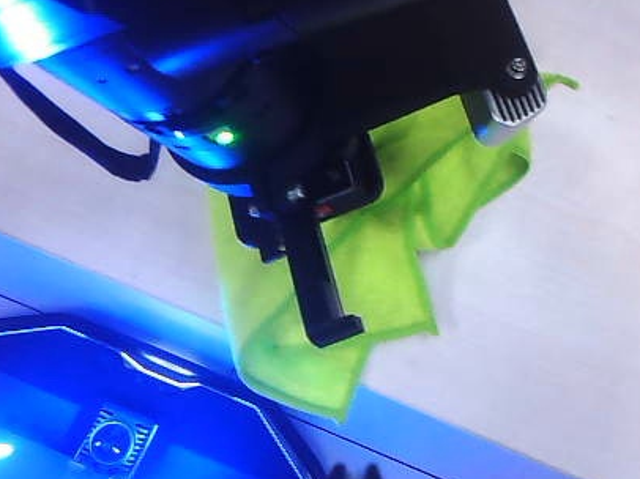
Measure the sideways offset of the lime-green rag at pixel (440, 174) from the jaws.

0.5 inches to the right

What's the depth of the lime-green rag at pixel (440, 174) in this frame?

13.7 inches

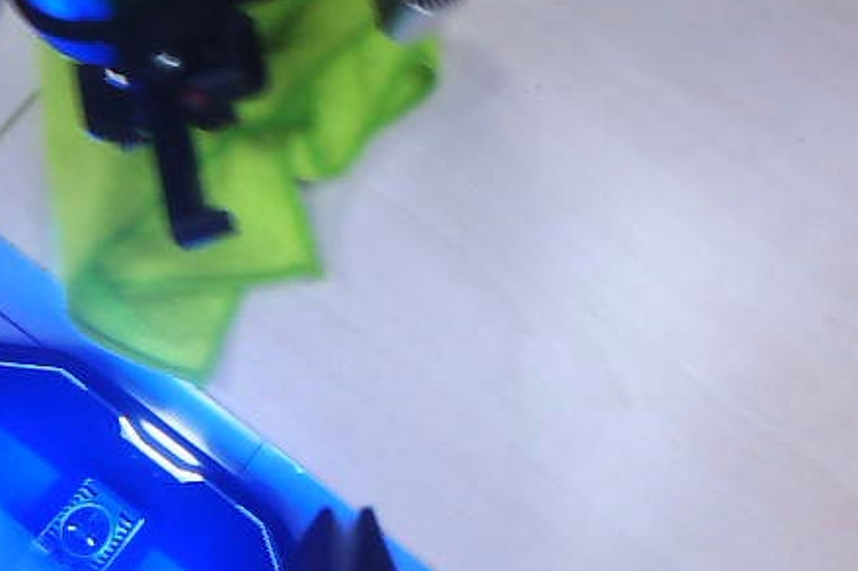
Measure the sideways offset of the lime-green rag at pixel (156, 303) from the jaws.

4.0 inches to the left

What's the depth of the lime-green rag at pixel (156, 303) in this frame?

13.7 inches

